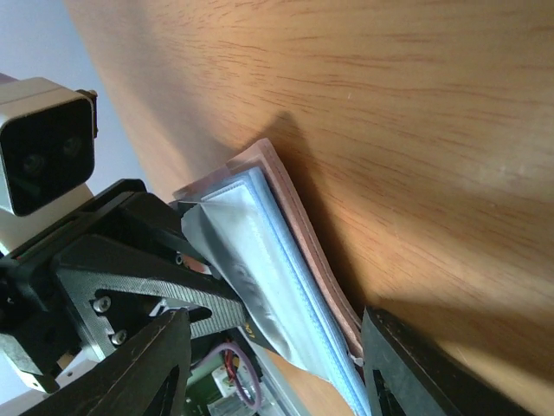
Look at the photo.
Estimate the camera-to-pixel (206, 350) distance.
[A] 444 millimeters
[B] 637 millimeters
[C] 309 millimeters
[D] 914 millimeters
[A] 444 millimeters
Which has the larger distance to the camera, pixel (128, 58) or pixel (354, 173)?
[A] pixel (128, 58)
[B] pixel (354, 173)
[A] pixel (128, 58)
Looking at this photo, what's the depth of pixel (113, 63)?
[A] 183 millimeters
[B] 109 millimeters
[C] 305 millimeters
[C] 305 millimeters
